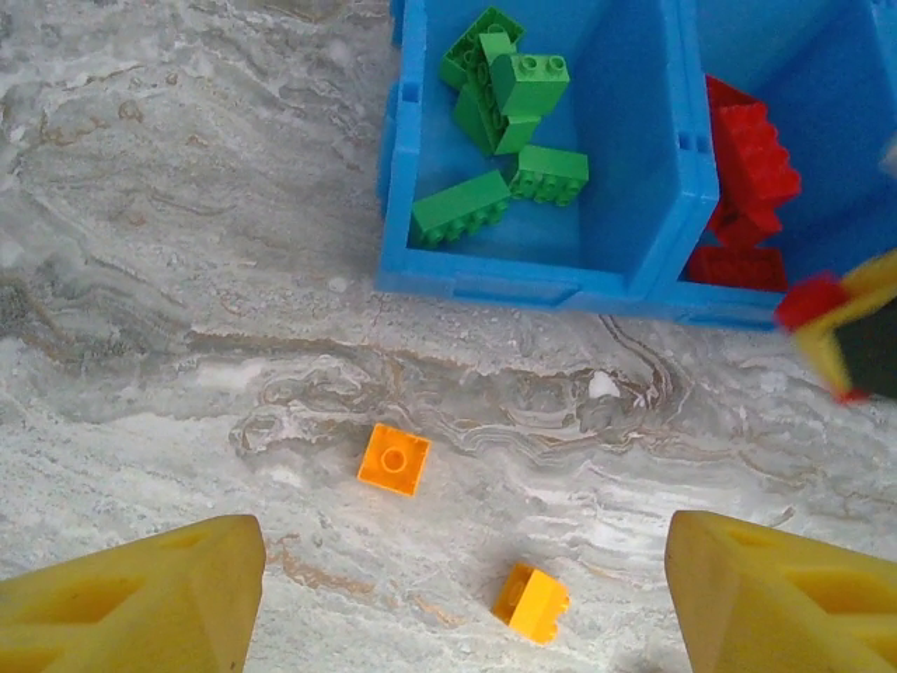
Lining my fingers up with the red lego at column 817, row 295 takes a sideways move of nineteen centimetres to the right.
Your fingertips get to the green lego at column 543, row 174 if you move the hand five centimetres to the right, one centimetre up and twenty-nine centimetres forward.
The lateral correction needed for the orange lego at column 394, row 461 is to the left.
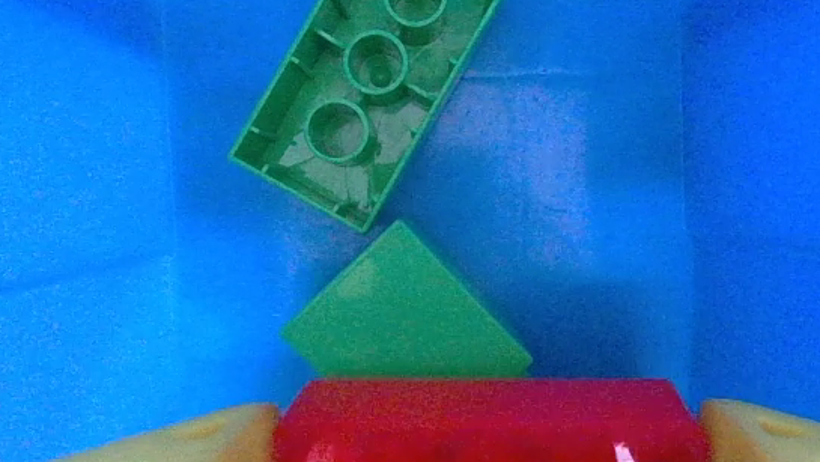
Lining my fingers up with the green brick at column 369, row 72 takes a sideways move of three centimetres to the left.
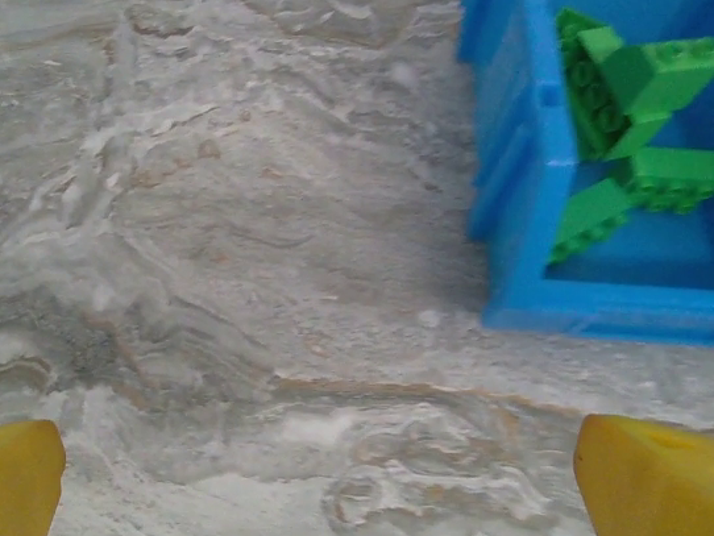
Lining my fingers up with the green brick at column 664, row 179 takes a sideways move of nineteen centimetres to the right.
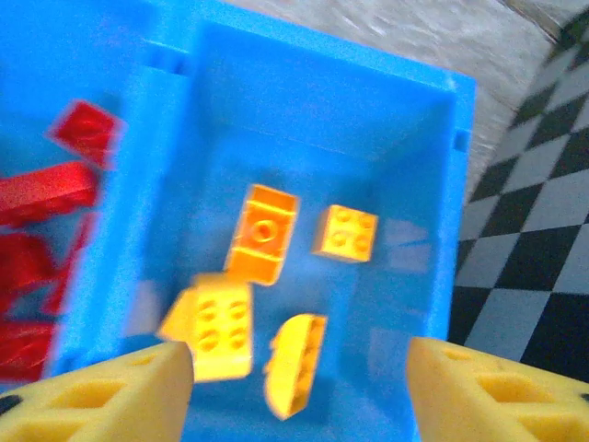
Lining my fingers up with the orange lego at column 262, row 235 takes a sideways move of two centimetres to the left.
